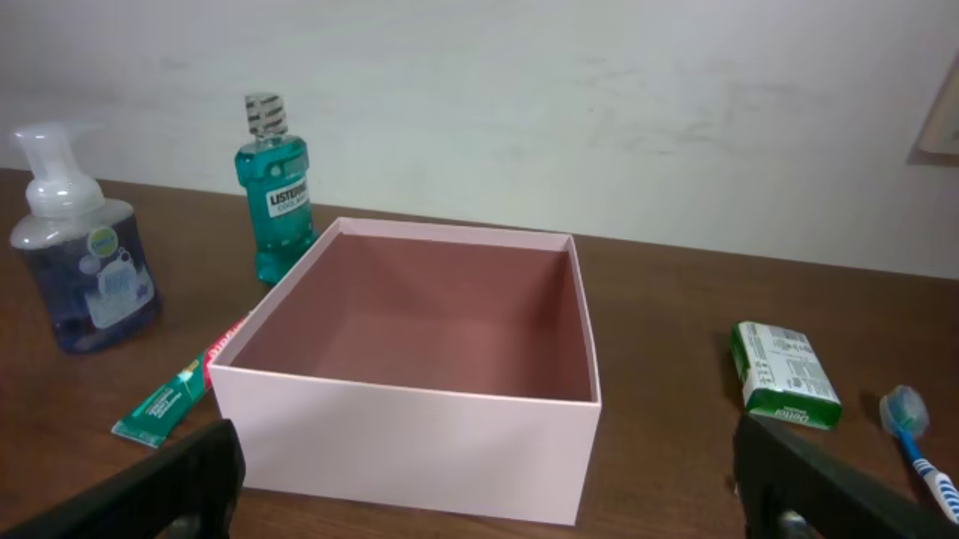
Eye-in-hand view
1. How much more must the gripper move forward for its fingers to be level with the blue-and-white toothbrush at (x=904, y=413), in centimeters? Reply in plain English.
In the pointing direction, the distance still to close between the jaws and the blue-and-white toothbrush at (x=904, y=413) is 18.9 cm.
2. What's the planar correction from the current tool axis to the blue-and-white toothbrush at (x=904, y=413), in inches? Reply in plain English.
The sideways and vertical offset from the gripper's axis to the blue-and-white toothbrush at (x=904, y=413) is 11.5 in to the right and 6.2 in down.
